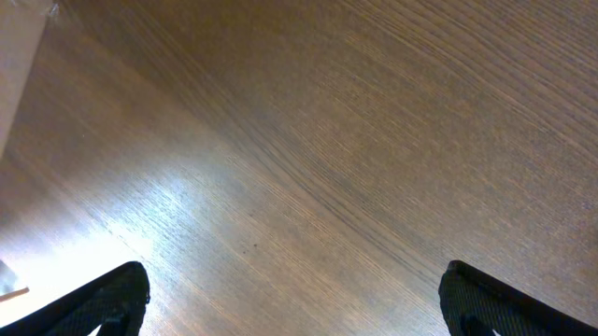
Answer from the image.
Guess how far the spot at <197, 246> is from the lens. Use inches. The camera is 13.9 inches from the spot at <197, 246>.
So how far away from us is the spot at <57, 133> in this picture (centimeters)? Depth: 38.9 centimeters.
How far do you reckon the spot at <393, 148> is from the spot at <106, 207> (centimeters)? approx 35.5 centimeters
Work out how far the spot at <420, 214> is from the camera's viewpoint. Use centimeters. 27.6 centimeters from the camera.
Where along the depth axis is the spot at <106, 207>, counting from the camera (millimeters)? 383 millimeters from the camera.
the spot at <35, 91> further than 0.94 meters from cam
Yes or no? no
